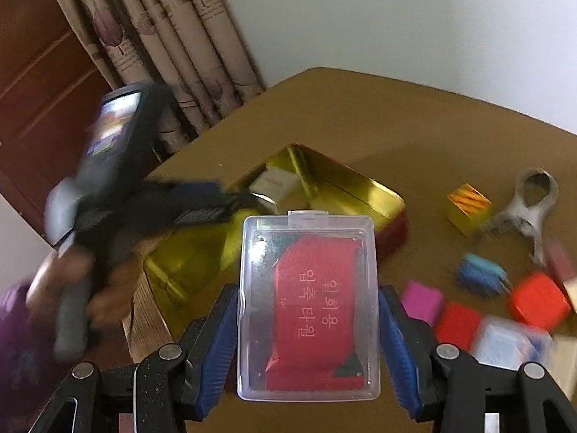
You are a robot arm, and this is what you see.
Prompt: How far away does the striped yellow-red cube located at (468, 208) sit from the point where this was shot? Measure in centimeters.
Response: 26.4 cm

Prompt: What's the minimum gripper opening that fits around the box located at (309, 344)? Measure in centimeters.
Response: 5.0 cm

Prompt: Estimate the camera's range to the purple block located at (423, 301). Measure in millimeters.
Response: 233 mm

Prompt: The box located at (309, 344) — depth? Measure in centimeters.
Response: 9.8 cm

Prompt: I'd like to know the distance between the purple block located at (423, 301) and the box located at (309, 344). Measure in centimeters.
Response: 16.6 cm

